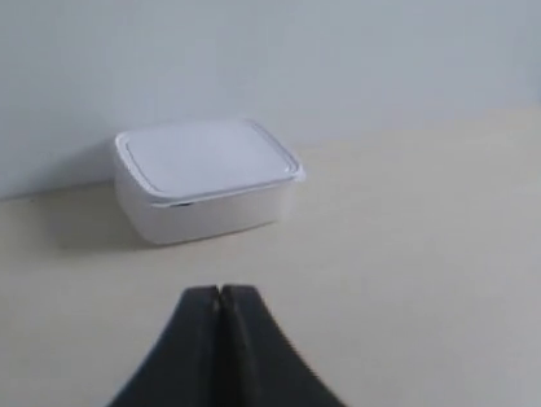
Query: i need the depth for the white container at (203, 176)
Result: Maybe 63.3 centimetres.
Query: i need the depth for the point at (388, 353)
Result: Maybe 58.1 centimetres.
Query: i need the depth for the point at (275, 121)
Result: Maybe 77.6 centimetres.
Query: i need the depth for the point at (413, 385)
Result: Maybe 55.6 centimetres.
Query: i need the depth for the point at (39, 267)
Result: Maybe 58.4 centimetres.
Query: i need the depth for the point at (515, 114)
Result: Maybe 106.1 centimetres.
